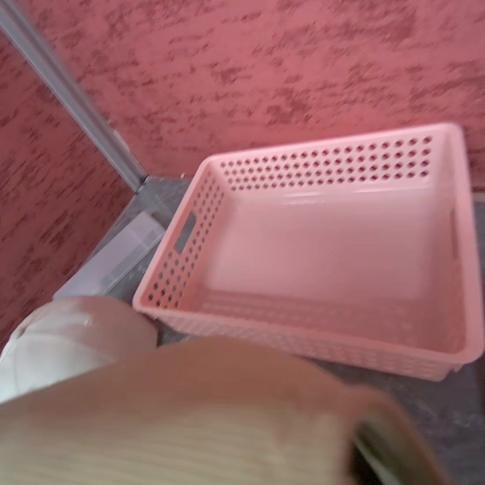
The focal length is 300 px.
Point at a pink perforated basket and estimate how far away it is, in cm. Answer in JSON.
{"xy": [317, 254], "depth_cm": 39.1}
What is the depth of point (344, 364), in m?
0.308
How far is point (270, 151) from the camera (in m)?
0.422
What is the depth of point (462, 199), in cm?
27.1
